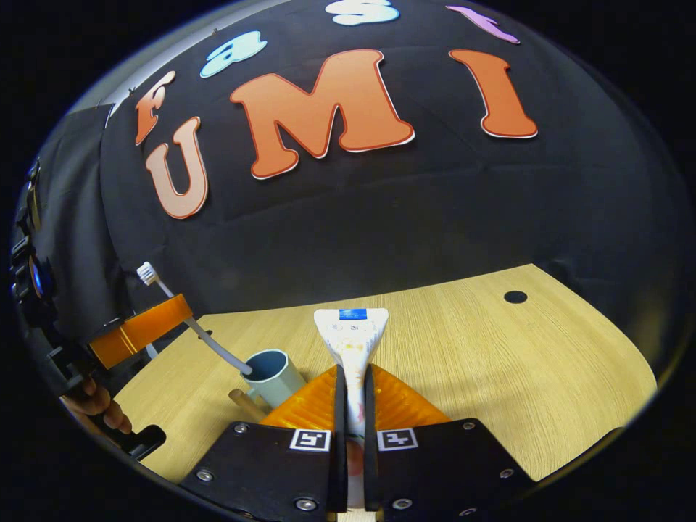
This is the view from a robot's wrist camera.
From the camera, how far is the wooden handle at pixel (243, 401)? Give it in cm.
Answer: Approx. 20.6 cm.
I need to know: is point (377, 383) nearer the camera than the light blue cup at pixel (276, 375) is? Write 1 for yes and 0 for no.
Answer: 1
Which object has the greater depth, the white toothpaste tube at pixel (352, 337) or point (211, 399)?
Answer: Point (211, 399).
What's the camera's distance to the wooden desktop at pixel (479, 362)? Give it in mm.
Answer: Approx. 267 mm.
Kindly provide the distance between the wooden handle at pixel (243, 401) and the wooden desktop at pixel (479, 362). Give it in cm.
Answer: Approx. 32.3 cm.
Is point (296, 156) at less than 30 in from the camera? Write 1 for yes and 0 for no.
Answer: 1
